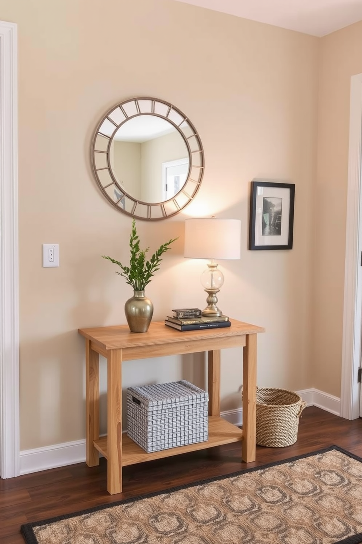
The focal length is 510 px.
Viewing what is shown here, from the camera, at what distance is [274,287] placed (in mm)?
3447

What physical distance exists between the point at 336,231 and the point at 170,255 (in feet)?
3.98

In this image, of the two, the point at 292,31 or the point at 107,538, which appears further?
the point at 292,31

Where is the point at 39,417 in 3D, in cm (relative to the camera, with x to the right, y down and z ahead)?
(-74, 76, 266)

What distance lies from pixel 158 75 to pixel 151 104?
0.18 metres

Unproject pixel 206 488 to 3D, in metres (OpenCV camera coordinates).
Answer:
(0.12, 1.04, 2.44)

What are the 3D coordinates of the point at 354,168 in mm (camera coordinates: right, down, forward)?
(1127, -668, 3297)

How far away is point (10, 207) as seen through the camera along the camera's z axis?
2.51 m

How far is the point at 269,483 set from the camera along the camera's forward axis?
98.4 inches

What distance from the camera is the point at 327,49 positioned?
3.46 m

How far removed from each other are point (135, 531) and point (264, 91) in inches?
103

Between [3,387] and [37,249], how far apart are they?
0.71 meters

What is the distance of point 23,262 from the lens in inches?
101

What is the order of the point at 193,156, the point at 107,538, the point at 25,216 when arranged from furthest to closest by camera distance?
the point at 193,156 → the point at 25,216 → the point at 107,538

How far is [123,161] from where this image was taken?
2803 millimetres

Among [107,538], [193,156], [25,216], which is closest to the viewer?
[107,538]

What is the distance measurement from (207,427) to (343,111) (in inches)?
86.8

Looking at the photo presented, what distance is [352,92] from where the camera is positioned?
329 centimetres

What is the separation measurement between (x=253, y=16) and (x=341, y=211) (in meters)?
1.35

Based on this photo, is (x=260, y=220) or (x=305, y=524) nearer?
(x=305, y=524)

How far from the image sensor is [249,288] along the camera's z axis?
10.9 feet

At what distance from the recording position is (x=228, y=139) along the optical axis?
317cm

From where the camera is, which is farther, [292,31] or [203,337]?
[292,31]
